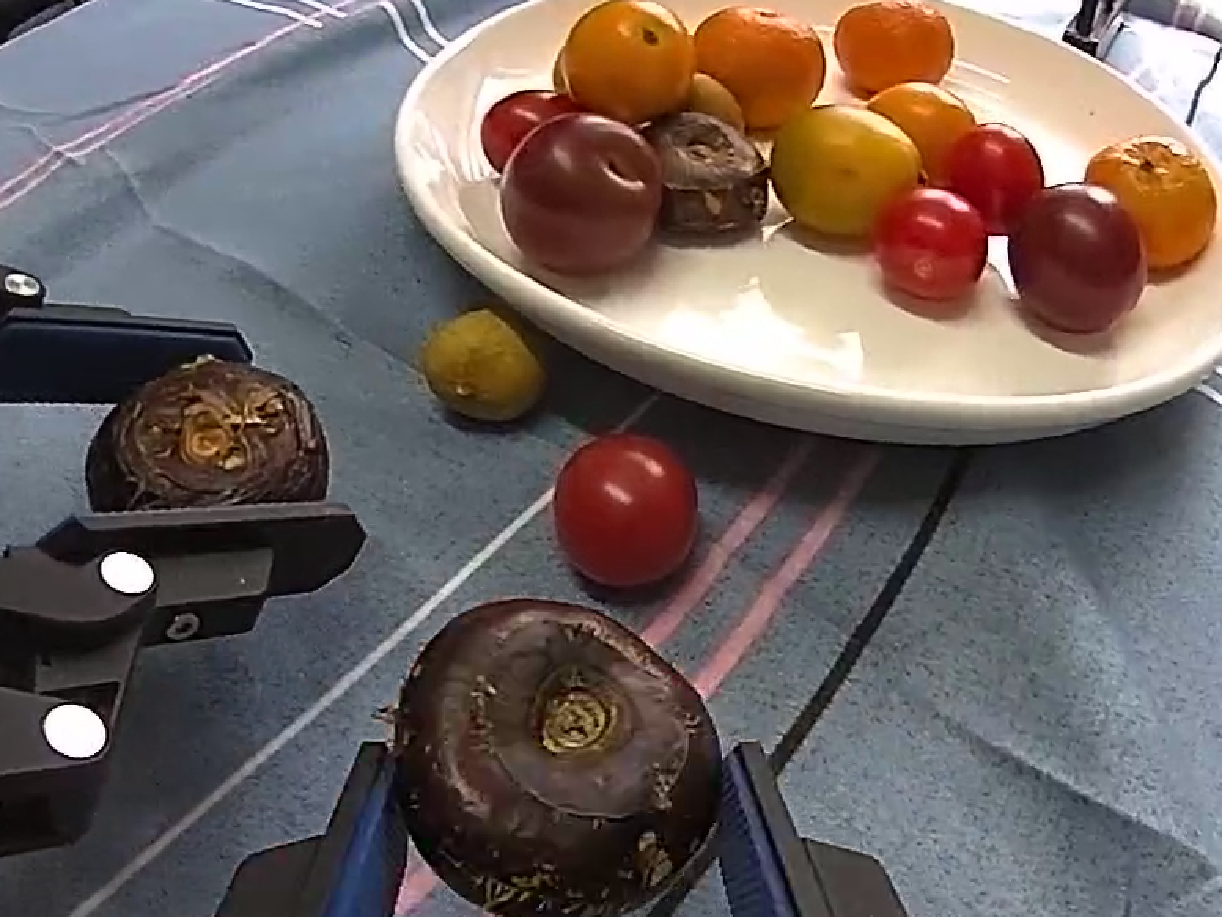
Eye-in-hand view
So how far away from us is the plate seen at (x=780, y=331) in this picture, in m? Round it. 0.23 metres
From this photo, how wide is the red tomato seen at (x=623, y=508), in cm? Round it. 3 centimetres
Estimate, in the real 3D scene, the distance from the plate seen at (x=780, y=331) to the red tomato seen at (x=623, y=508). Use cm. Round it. 8 centimetres
